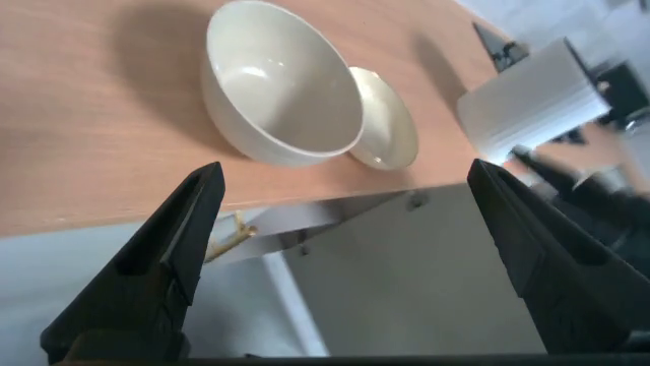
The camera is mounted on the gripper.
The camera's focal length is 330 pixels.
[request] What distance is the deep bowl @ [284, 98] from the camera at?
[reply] 32.6 cm
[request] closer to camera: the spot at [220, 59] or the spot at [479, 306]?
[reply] The spot at [220, 59]
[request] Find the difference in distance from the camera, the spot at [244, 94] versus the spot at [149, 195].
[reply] 8.7 cm
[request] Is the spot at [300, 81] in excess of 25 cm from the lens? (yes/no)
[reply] Yes
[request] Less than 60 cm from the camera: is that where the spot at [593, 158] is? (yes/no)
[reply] No
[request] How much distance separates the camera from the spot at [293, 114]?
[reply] 32.4 cm
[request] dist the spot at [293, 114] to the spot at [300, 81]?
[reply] 3.3 cm
